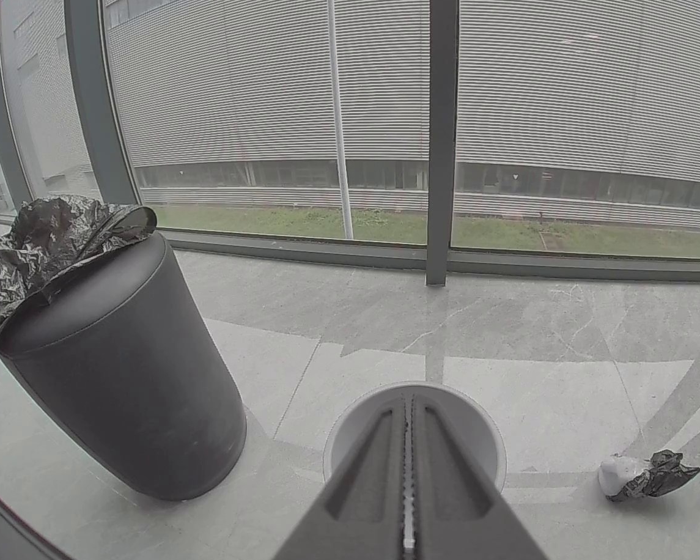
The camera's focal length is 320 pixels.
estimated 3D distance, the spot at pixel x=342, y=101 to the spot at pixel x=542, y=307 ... 83.4cm
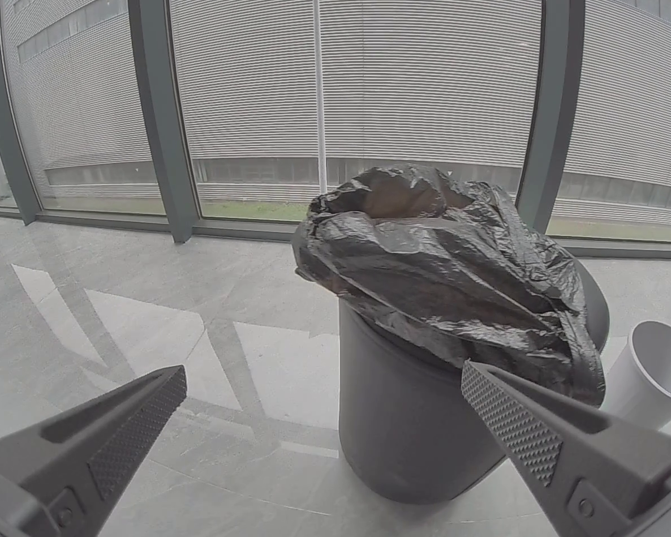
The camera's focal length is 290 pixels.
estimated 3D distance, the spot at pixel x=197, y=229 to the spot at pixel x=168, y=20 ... 86.6cm
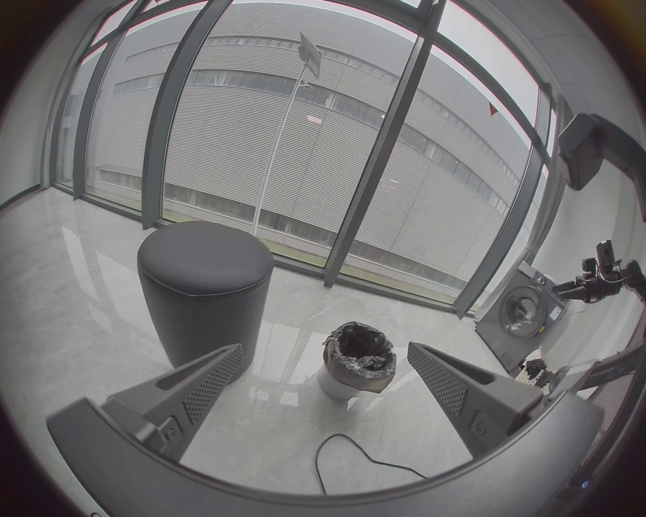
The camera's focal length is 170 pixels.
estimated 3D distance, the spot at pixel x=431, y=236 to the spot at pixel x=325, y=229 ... 75.4cm
